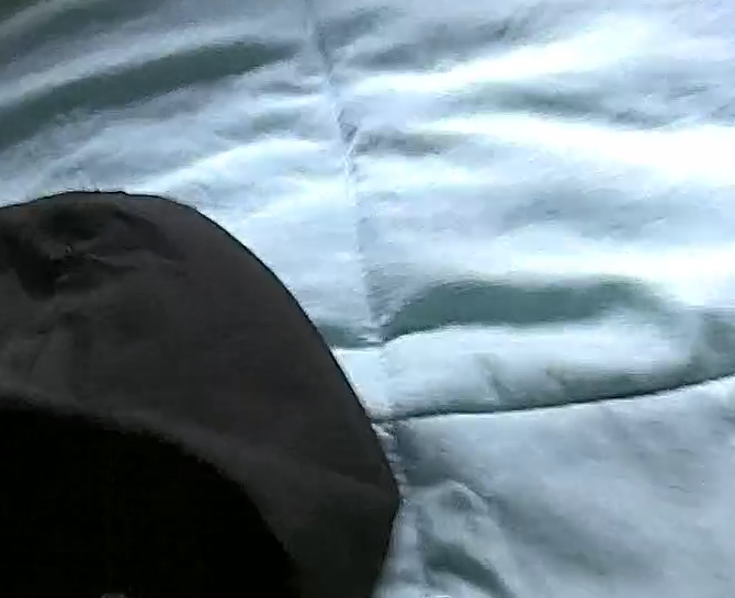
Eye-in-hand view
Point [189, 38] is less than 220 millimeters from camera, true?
No
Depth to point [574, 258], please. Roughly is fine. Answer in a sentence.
Point [574, 258] has a depth from the camera of 216 millimeters.
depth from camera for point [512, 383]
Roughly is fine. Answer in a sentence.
From where the picture was taken, point [512, 383] is about 202 millimeters away.
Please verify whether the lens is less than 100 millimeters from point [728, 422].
No
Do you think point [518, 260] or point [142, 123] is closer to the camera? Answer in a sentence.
Between point [518, 260] and point [142, 123], the lens is nearest to point [518, 260].
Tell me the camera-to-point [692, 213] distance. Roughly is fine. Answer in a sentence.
Along the camera's viewing axis, point [692, 213] is 215 millimeters out.
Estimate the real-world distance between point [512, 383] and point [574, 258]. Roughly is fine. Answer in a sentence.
The vector from point [512, 383] to point [574, 258] has a length of 48 millimeters.
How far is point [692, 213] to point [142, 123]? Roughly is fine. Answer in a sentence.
As the crow flies, point [692, 213] to point [142, 123] is 221 millimeters.
